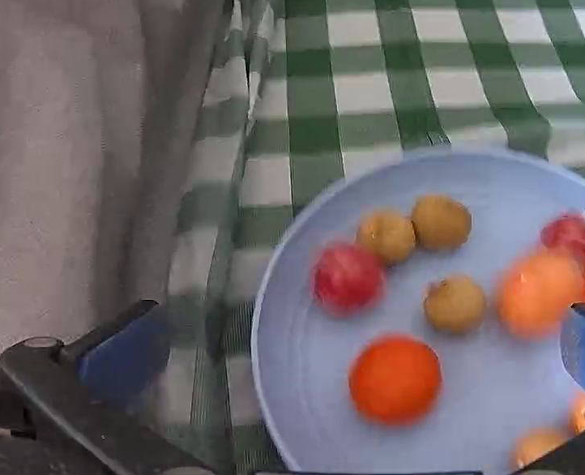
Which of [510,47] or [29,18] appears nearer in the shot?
[29,18]

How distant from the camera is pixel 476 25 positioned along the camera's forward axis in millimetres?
374

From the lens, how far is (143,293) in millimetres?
255

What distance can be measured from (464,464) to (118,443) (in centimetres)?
19.4

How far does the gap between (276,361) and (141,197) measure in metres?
0.10

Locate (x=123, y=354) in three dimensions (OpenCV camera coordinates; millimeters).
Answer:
(-34, 24, 117)

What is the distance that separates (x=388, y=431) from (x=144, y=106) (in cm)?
18.0

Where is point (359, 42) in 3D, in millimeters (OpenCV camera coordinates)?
(41, -124, 369)

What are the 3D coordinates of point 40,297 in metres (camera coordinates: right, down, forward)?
(-0.075, 0.019, 0.168)

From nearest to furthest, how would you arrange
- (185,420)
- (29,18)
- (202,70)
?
1. (29,18)
2. (185,420)
3. (202,70)

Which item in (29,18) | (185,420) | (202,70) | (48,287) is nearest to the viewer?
(48,287)

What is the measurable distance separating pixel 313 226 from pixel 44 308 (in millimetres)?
137

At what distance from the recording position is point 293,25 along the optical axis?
1.249 ft

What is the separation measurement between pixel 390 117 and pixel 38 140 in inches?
8.06

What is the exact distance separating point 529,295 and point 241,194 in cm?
15.2

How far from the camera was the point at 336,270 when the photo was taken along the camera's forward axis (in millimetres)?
258

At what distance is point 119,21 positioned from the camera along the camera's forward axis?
25.0 cm

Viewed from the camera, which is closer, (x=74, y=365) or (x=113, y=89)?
(x=74, y=365)

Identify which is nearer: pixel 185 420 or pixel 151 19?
pixel 185 420

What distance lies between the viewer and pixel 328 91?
0.35m

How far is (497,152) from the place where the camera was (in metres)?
0.29

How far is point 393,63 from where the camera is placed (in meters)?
0.36

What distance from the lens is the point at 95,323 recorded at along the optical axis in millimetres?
183
